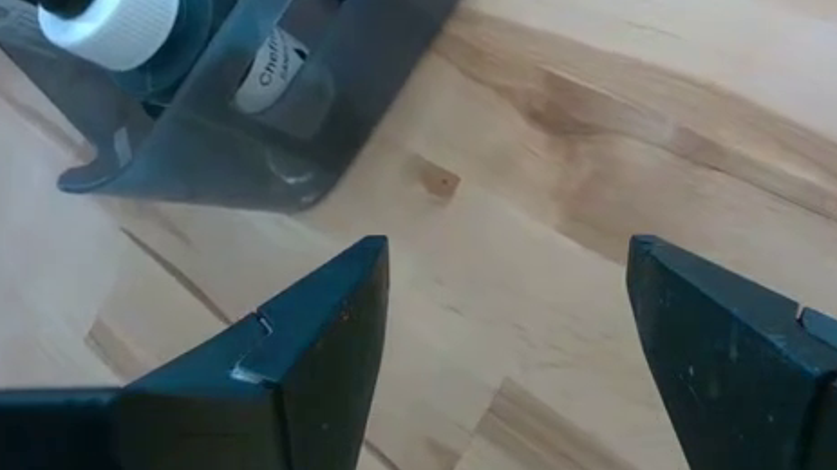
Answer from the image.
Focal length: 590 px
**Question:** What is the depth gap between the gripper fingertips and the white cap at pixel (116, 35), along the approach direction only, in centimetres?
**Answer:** 5.1

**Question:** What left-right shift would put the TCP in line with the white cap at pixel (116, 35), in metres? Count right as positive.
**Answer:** -0.098

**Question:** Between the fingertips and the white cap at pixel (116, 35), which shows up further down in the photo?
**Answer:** the fingertips

